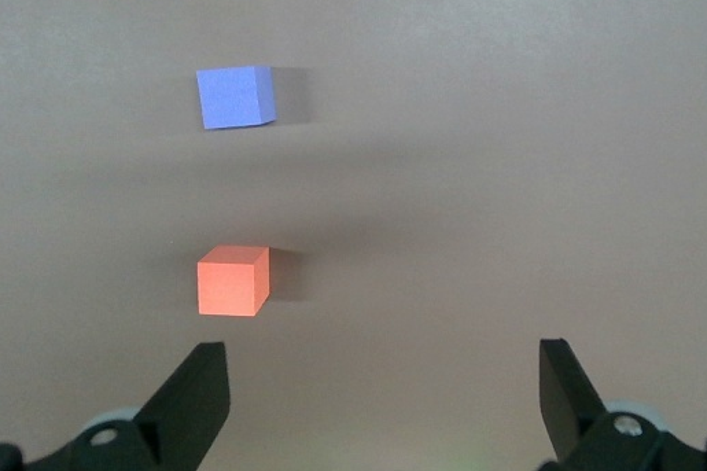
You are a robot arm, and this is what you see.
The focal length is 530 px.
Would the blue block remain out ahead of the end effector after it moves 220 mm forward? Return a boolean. True
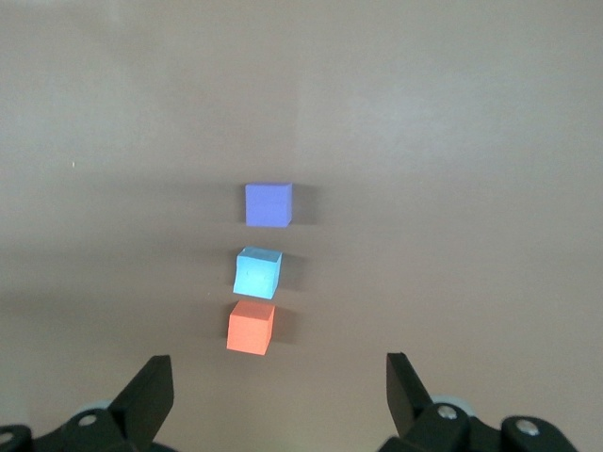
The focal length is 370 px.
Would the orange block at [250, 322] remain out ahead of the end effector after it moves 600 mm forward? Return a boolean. False
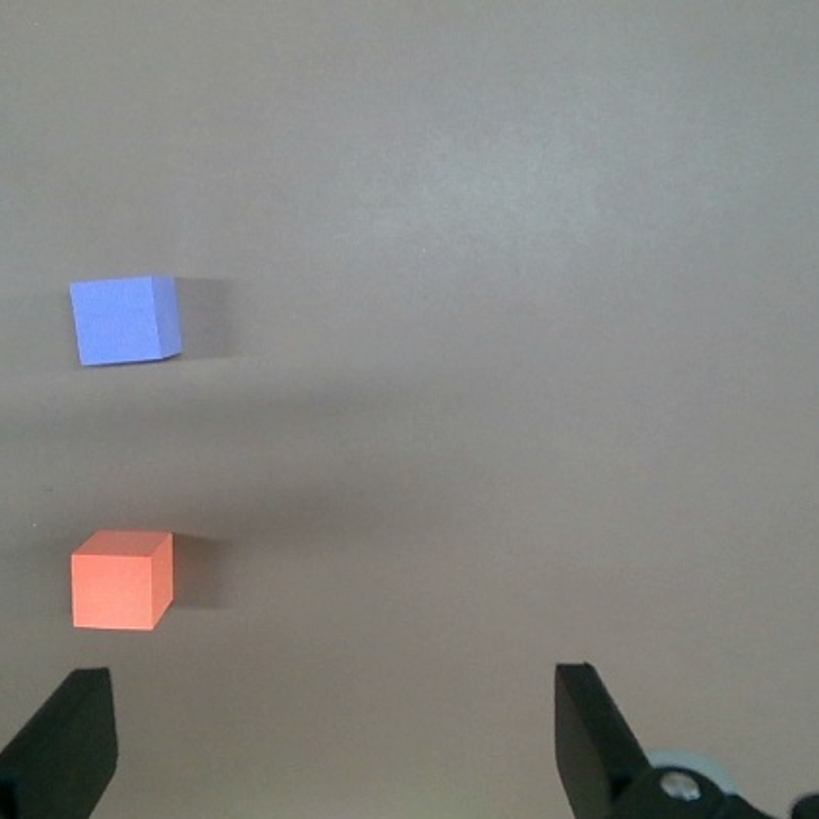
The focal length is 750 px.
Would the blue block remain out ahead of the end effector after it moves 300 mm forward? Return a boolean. True
